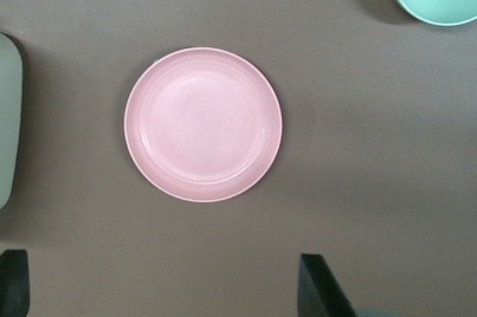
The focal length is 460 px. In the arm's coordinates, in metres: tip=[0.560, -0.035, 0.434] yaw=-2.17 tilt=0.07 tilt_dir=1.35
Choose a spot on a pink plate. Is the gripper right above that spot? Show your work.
Pink plate: at (202, 124)
Going straight down, the gripper lands at: (206, 115)
Offset right in the picture ≈ -0.005 m
Offset up in the picture ≈ -0.012 m
Picture right, in the arm's axes = (cos(yaw), sin(yaw)) = (cos(-2.17), sin(-2.17)) = (-0.564, -0.826)
Picture up, in the arm's axes = (-sin(yaw), cos(yaw)) = (0.826, -0.564)
Move = offset right × picture right + offset up × picture up = -0.005 × (-0.564, -0.826) + (-0.012) × (0.826, -0.564) = (-0.007, 0.011) m
Goal = tip + move = (0.560, -0.035) + (-0.007, 0.011) = (0.553, -0.024) m
Length of the move = √((-0.007)² + 0.011²) = 0.013 m
Lined up (within 0.02 m)? 0.013 < 0.02, so yes
